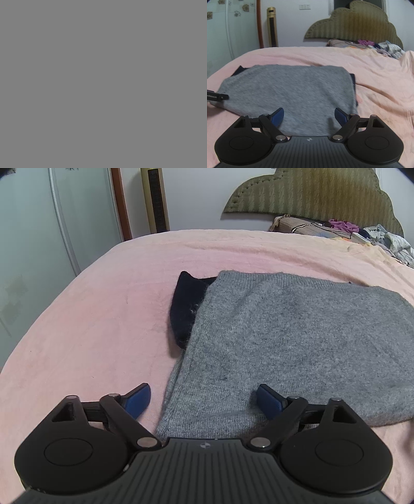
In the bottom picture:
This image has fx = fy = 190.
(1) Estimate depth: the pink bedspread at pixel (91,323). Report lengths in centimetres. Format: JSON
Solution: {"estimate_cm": 25.0}
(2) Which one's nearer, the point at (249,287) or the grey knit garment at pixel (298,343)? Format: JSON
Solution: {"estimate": "grey knit garment at pixel (298,343)"}
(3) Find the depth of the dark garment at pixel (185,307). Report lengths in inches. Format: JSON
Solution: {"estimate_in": 8.4}
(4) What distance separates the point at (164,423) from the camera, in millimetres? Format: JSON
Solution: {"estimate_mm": 131}
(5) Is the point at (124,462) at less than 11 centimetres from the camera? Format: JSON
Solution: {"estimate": true}
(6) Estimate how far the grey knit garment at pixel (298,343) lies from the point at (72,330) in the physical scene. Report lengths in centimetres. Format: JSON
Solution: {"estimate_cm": 30.1}
